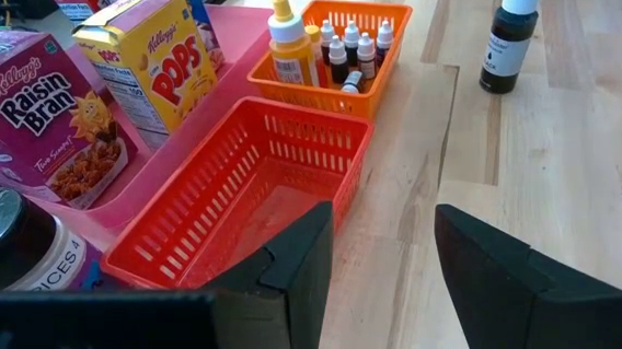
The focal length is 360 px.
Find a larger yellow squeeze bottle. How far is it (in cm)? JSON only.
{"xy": [289, 44], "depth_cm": 28.2}
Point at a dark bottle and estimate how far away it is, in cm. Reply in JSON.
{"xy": [516, 14], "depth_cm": 29.3}
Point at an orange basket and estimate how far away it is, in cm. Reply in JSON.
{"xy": [275, 162], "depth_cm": 30.6}
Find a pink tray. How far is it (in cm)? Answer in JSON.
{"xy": [98, 222], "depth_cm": 20.9}
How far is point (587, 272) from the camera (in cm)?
22.6
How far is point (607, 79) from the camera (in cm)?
34.9
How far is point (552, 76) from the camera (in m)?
0.360
